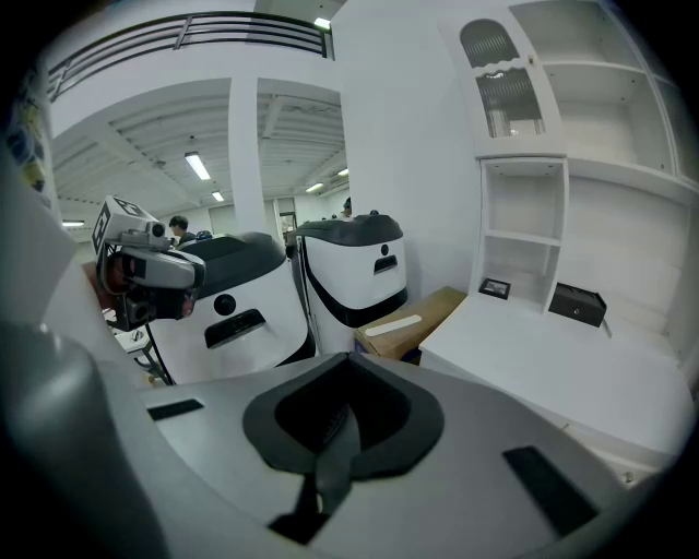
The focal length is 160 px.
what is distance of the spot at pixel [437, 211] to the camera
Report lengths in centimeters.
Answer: Around 79.0 cm
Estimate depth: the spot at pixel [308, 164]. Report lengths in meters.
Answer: Around 3.338 m
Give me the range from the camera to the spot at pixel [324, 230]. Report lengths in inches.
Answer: Around 27.4 in
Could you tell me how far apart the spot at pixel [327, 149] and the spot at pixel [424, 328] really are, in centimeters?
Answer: Around 342.3 cm
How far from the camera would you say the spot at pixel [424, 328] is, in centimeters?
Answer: Around 55.7 cm
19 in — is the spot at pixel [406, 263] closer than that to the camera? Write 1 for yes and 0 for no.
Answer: 0
